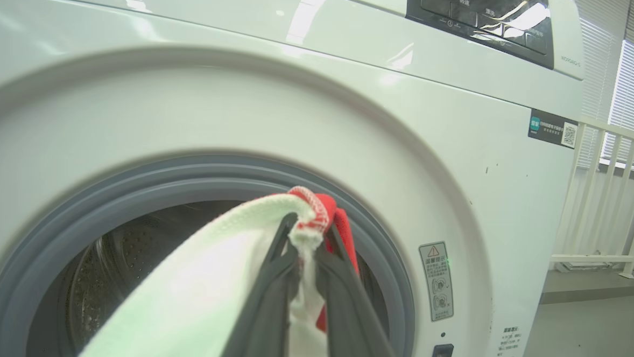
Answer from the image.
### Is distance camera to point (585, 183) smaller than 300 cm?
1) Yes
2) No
1

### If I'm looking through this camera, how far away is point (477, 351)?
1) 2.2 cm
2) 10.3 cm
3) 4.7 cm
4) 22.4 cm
4

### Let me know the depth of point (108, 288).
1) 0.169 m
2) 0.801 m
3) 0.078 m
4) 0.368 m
1

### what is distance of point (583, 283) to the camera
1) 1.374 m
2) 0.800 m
1

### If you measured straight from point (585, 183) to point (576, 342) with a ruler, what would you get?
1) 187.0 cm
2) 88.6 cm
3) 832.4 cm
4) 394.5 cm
2

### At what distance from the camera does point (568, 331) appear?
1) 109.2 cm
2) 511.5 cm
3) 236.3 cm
1

